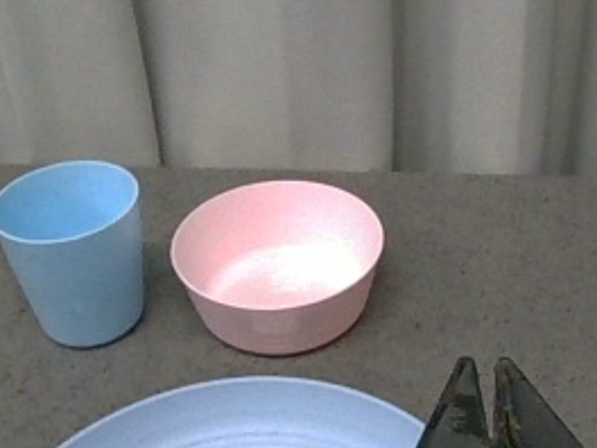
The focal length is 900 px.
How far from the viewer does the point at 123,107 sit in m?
0.650

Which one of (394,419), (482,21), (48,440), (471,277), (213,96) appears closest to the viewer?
(394,419)

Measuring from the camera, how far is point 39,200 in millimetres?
521

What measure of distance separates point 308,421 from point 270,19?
0.921ft

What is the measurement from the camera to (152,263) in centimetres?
58.2

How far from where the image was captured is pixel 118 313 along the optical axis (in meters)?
0.509

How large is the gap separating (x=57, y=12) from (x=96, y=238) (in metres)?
0.206

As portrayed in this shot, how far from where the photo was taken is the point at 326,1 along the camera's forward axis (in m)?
0.583

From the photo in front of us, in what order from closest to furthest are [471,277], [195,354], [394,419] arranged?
[394,419] → [195,354] → [471,277]

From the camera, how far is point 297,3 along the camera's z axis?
583 mm

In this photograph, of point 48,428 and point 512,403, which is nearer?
point 512,403

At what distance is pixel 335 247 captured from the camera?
557mm

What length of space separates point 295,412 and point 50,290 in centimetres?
14.7

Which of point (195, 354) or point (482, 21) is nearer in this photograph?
point (195, 354)

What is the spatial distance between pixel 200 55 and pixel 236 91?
35mm

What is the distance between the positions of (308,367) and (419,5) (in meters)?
0.267

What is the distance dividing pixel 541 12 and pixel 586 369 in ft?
0.803

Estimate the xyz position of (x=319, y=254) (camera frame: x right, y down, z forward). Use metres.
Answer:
(0.014, 0.019, 0.562)

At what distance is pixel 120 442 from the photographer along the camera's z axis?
0.428 metres

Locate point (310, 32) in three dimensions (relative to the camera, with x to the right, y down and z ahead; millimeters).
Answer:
(9, -127, 595)

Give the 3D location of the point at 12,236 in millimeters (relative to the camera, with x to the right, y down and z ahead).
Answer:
(-142, 6, 467)

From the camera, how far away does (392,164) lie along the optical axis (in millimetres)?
672

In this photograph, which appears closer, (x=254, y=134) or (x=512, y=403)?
(x=512, y=403)
